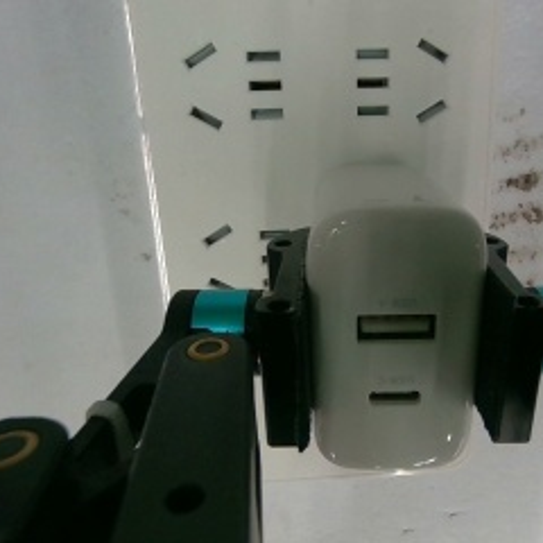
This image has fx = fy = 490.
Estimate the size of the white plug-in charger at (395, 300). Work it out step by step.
Physical span ≈ 6.9 cm
Opposite edges: (395, 166), (395, 469)
Span in the image = 469 - 166 = 303 px
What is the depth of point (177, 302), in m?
0.09
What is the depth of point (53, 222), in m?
0.15
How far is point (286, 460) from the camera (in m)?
0.14
